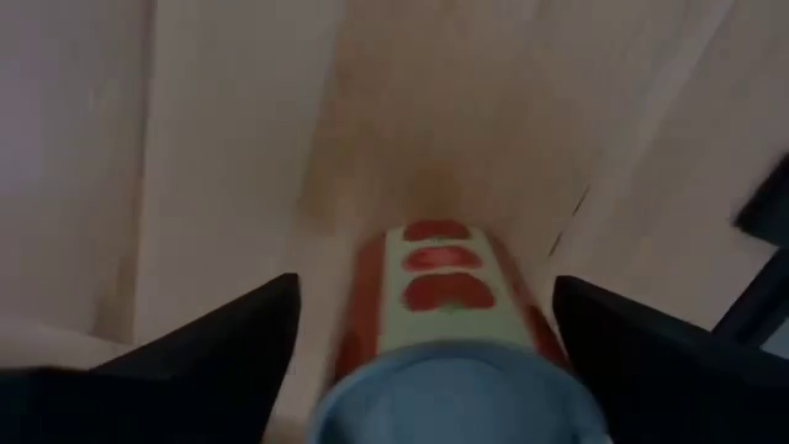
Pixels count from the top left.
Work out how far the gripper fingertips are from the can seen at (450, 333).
The fingertips are 3cm from the can seen at (450, 333).
